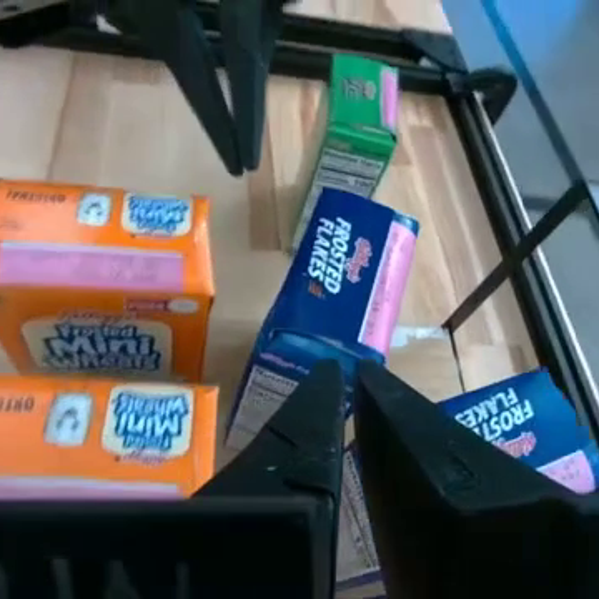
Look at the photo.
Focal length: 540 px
Question: Could you tell me the width of the printed logo located at (148, 410) (centimeters)?
Answer: 2

Question: How far away does the green cereal box located at (355, 127) sit from the point where this was shot (centimeters)?
Answer: 30

Question: Depth reading at the blue cereal box located at (333, 315) (centimeters)?
Answer: 18

